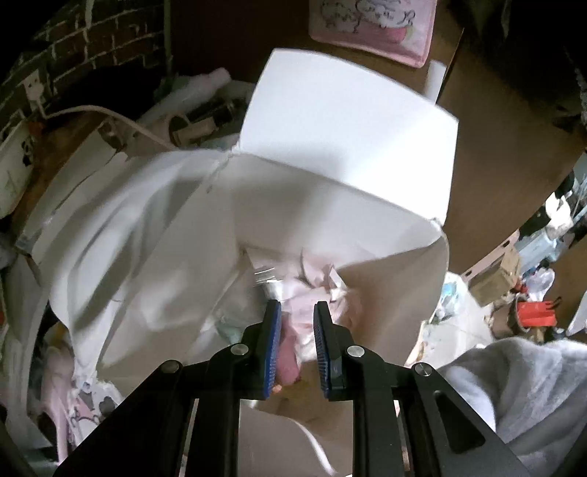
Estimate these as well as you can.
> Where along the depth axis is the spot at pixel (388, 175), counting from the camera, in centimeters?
11.9 cm
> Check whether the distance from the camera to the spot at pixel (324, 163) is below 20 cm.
yes
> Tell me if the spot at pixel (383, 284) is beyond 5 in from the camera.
yes
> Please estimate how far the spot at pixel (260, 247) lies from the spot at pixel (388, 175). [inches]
5.4 in
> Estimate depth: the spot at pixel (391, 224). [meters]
0.140 m
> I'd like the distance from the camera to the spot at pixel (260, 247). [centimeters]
21.5 cm
